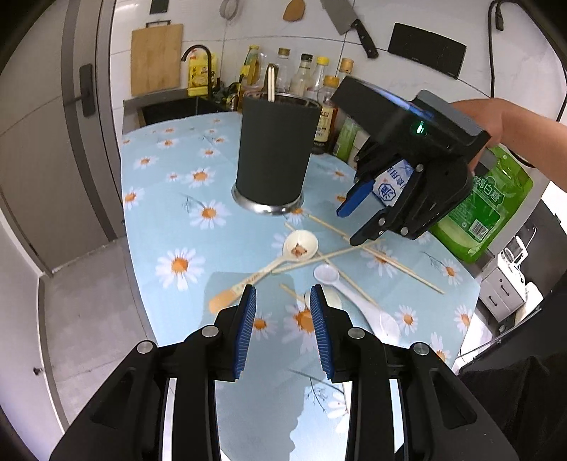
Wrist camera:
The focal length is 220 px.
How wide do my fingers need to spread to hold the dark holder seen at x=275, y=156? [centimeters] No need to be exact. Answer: It measures about 10 cm.
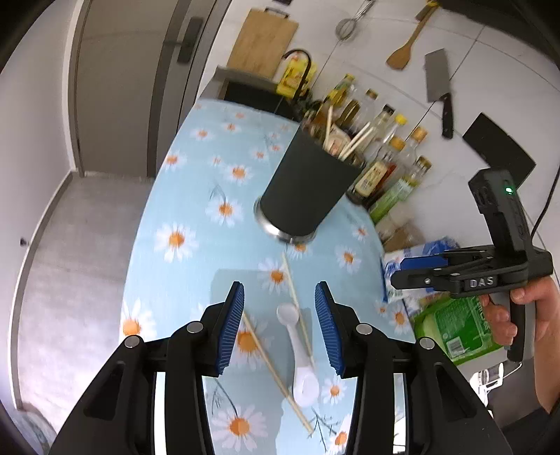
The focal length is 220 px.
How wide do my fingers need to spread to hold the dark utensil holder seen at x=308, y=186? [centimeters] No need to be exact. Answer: It measures about 10 cm.
